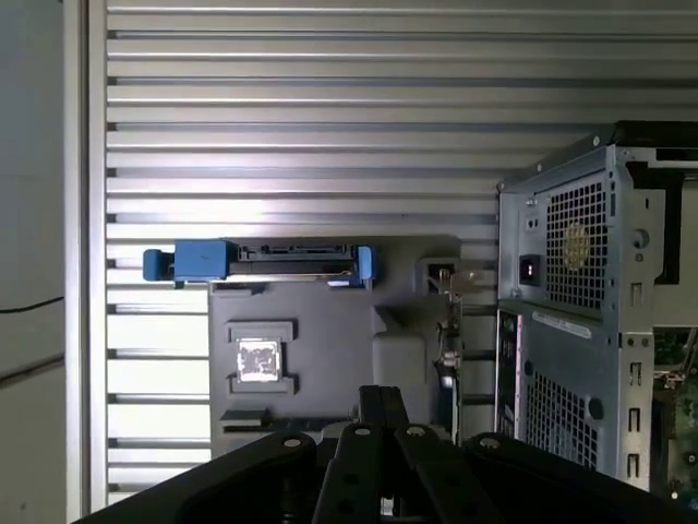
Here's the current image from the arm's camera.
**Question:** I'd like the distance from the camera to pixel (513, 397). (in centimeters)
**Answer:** 32.6 cm

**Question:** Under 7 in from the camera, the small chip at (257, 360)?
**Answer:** no

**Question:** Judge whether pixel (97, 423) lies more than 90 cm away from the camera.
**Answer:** no

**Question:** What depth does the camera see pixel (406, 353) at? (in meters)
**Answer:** 0.231 m

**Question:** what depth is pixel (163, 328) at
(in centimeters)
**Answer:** 37.5 cm

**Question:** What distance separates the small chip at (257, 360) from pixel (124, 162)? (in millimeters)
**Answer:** 208 mm

